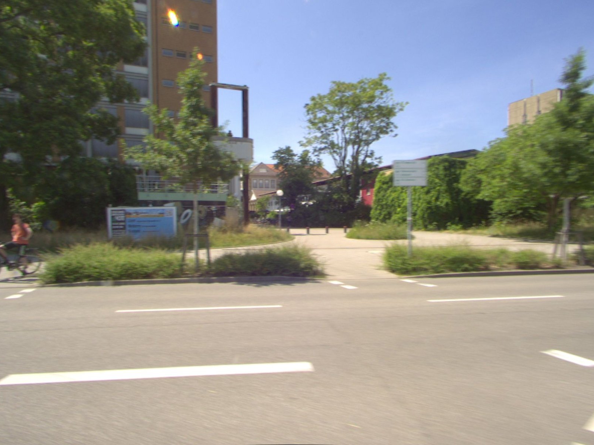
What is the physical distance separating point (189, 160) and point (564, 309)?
9355 millimetres

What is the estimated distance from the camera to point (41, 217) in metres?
27.7

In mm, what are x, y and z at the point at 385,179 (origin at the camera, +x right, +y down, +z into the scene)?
(8599, -4067, 35826)

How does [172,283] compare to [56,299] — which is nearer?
[56,299]

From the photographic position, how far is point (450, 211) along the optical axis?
29485 millimetres

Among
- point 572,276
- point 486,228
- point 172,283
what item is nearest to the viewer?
point 172,283

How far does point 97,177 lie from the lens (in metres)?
20.9

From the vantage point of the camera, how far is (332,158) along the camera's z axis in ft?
146

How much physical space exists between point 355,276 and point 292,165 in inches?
1497

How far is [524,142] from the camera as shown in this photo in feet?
67.6

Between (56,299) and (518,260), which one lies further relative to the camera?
(518,260)

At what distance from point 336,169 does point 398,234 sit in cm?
2245

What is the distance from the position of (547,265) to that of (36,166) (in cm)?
2313

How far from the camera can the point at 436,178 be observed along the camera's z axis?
30.1 meters

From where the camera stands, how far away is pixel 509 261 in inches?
473

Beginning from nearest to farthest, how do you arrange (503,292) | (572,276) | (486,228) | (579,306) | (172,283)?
1. (579,306)
2. (503,292)
3. (172,283)
4. (572,276)
5. (486,228)

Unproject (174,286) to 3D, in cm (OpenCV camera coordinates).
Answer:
(-313, 157, 921)

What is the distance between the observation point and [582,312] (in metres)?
6.46

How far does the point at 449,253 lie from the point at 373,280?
286 cm

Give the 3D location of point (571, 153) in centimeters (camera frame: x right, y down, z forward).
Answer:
(862, -208, 1165)

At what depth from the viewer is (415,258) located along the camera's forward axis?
1135 centimetres

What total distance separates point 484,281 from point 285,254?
5525 millimetres

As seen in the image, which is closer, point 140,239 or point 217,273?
point 217,273
